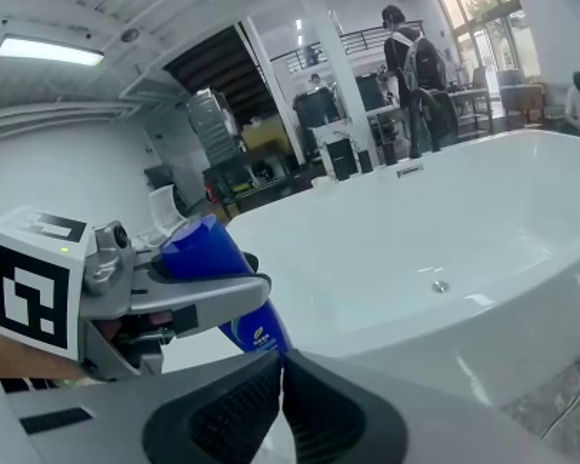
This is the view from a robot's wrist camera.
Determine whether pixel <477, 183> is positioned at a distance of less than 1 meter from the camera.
Yes
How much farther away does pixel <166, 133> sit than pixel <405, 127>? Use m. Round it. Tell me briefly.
The extra depth of pixel <166, 133> over pixel <405, 127> is 1.6 meters.
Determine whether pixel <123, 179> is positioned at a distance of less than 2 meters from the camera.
No
